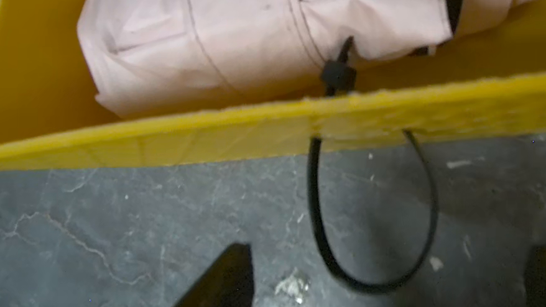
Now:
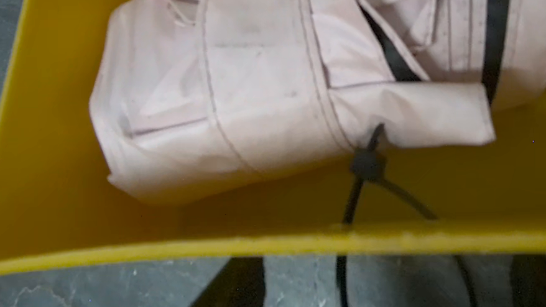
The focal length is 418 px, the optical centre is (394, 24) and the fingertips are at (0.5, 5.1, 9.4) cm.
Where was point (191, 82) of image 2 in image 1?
out of view
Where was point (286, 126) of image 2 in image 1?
[261, 38]
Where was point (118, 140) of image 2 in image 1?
[103, 58]
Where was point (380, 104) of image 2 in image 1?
[348, 14]
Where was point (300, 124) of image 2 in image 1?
[274, 36]
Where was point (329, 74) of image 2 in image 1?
out of view
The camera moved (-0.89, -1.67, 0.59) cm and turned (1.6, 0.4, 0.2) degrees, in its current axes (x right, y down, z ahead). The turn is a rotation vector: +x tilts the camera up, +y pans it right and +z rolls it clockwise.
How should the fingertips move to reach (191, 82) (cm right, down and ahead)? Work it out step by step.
Match in image 1: out of view, so can't triangulate
Estimated depth ~ 10.4 cm
Right of the camera ~ -5.0 cm
Down from the camera ~ 1.3 cm
From the fingertips = (right, down, depth) - fingertips = (-5.0, 1.3, 10.4) - (0.5, 5.1, 9.4) = (-5.5, -3.8, 1.0) cm
Between the fingers? no
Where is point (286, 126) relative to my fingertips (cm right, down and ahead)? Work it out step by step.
Match in image 1: (261, 38)
Lens distortion: small, but non-square pixels can throw off triangulation
Estimated depth ~ 9.8 cm
Right of the camera ~ -2.5 cm
Down from the camera ~ 2.2 cm
From the fingertips = (right, down, depth) - fingertips = (-2.5, 2.2, 9.8) - (0.5, 5.1, 9.4) = (-3.0, -2.9, 0.4) cm
Between the fingers? no
